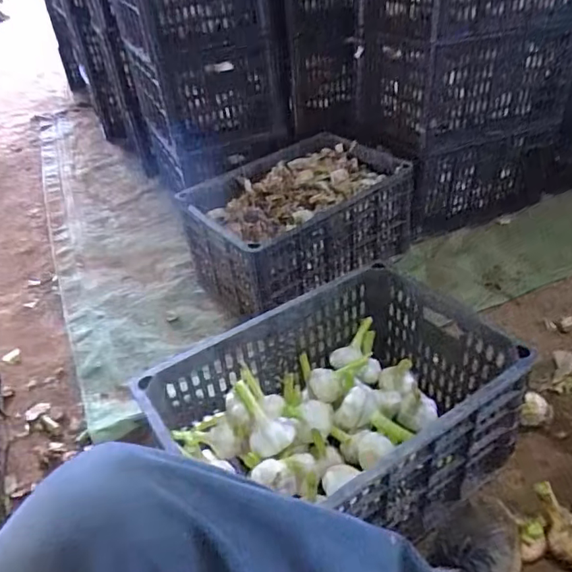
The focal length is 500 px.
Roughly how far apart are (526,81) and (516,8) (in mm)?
184

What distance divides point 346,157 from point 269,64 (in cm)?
30.1

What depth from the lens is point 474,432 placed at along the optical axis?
656 millimetres

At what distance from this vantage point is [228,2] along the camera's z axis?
119.0cm

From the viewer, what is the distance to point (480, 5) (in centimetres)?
104.5

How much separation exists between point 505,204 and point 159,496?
4.227 feet

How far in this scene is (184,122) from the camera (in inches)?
51.07

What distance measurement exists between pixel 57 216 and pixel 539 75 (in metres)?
1.380

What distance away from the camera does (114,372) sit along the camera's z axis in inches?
40.09

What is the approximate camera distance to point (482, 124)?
121.0 centimetres

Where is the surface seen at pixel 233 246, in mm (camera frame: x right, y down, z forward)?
(-103, -77, 989)

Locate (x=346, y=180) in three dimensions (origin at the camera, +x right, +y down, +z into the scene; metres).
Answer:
(0.142, -0.246, 1.171)

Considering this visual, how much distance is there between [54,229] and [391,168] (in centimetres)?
99.9

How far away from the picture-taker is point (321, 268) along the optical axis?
1.078 meters

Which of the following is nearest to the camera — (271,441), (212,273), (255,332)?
(271,441)

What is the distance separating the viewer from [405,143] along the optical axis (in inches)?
48.17

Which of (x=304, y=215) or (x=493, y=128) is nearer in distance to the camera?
(x=304, y=215)

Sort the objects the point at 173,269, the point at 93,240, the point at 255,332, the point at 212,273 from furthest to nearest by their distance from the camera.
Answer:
the point at 93,240 → the point at 173,269 → the point at 212,273 → the point at 255,332

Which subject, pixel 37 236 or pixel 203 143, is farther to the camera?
pixel 37 236

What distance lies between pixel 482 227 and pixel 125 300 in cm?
93.3

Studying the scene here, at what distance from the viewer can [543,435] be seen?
0.810m

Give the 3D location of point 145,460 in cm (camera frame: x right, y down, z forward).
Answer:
(-9.6, 12.0, 34.7)
